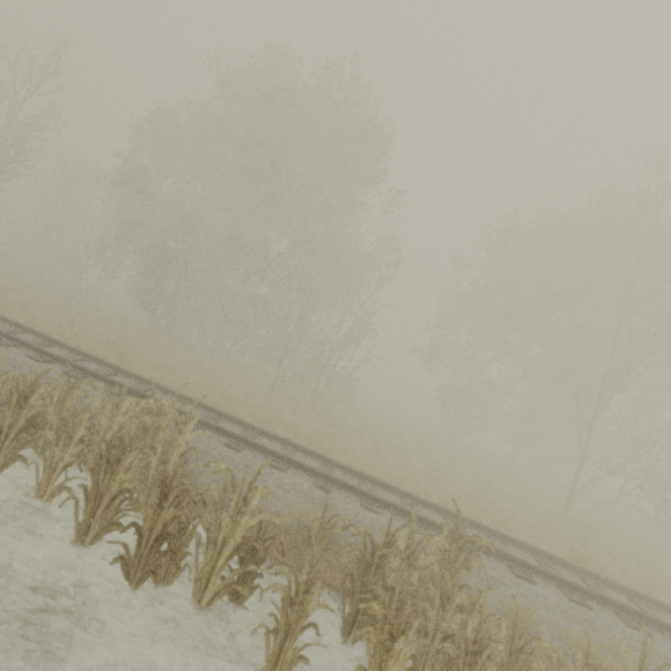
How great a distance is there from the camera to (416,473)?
706 inches

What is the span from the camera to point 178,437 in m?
8.70

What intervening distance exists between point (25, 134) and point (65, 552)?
2022 cm

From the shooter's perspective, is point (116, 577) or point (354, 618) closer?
point (116, 577)

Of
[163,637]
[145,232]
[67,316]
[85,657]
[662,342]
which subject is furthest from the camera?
[145,232]

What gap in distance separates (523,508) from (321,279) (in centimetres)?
1242

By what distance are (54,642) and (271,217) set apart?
2077cm

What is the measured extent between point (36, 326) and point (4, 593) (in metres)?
12.6

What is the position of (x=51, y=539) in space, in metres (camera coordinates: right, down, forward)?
(-3.78, 2.69, 6.79)

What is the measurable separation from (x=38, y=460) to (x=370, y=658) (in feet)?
19.5

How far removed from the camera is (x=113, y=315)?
28598mm

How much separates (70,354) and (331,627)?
363 inches

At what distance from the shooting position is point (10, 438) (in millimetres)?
7309

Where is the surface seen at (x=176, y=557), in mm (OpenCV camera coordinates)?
(-1973, 2687, 6489)

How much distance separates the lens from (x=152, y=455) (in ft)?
26.8

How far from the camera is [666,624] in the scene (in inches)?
431

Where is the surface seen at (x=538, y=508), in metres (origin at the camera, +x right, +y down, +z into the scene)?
(7.74, 6.62, 22.44)

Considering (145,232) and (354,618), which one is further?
(145,232)

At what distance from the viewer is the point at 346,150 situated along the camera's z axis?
80.9ft

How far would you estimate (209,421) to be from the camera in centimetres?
1138

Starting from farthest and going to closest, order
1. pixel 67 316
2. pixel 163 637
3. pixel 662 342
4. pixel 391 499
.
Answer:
1. pixel 662 342
2. pixel 67 316
3. pixel 391 499
4. pixel 163 637

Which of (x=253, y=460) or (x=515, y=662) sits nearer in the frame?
(x=515, y=662)

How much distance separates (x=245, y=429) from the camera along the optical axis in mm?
12796
